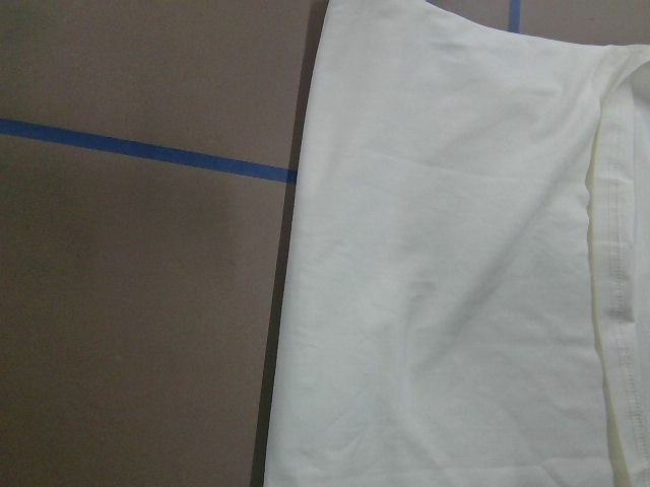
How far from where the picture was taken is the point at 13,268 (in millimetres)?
291

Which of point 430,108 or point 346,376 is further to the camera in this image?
point 430,108

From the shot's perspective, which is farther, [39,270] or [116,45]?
[116,45]

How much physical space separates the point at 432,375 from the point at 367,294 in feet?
0.241

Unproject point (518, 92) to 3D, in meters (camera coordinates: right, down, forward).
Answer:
(0.154, -0.123, 0.376)

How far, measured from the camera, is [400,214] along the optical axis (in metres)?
0.342

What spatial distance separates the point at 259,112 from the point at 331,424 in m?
0.219

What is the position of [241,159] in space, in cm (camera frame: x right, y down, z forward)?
(-5.8, -6.0, 32.7)

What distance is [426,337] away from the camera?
1.095 feet

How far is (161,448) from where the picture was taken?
294mm

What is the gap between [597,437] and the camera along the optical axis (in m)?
0.351

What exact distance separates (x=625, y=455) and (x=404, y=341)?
0.194 m

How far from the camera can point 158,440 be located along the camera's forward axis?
295 millimetres

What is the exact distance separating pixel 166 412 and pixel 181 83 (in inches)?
8.62

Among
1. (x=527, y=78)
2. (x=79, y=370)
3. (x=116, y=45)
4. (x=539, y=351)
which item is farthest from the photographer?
(x=527, y=78)

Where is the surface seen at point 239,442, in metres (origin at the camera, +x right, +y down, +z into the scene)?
(-0.055, 0.126, 0.303)

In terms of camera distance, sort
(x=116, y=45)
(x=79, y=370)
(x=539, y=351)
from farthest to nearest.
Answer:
1. (x=539, y=351)
2. (x=116, y=45)
3. (x=79, y=370)

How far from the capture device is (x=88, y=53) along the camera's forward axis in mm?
316

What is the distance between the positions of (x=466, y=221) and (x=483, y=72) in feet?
0.402

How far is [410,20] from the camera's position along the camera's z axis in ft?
1.201

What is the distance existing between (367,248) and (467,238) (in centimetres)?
7.8

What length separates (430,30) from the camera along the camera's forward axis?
0.368 m

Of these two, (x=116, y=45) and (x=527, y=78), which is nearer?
(x=116, y=45)
